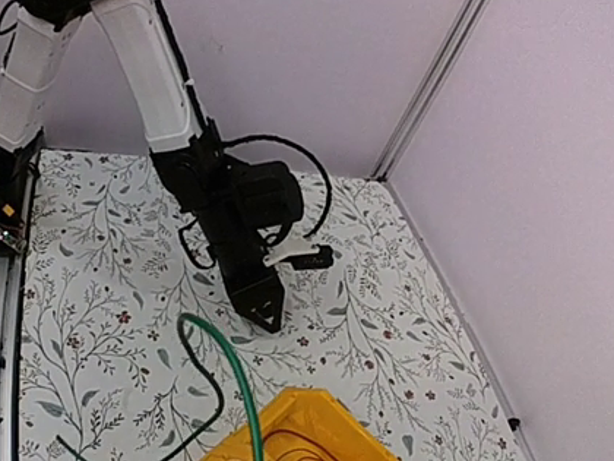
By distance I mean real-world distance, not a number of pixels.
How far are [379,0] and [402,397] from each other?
2.202 ft

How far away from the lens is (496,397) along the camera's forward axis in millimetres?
756

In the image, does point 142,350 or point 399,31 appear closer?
point 142,350

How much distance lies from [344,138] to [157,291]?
0.561 metres

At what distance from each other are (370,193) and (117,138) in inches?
20.54

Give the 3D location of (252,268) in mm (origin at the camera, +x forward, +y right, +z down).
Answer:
(602, -67, 46)

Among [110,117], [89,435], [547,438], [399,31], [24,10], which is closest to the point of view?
[24,10]

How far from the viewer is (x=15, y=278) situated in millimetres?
574

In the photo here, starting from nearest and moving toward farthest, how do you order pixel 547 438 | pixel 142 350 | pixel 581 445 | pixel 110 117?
pixel 142 350, pixel 581 445, pixel 547 438, pixel 110 117

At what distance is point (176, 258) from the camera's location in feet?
2.339

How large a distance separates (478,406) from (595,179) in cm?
39.2

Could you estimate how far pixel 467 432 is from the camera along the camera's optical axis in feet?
2.230

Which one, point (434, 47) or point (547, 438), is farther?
point (434, 47)

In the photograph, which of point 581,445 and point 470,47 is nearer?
point 581,445

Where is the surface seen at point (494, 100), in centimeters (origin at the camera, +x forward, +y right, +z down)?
(85.0, 34.5, -23.8)

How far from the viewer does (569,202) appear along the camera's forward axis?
0.704 metres

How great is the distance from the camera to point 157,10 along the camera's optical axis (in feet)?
1.454

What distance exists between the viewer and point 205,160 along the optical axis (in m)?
0.522

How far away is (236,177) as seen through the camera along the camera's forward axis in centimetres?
55.4

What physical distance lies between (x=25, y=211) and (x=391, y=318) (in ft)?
1.956

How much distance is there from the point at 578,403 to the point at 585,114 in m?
0.434

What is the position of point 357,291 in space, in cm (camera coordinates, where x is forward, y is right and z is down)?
(80.9, 8.3, 10.0)

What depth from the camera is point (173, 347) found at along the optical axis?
603mm
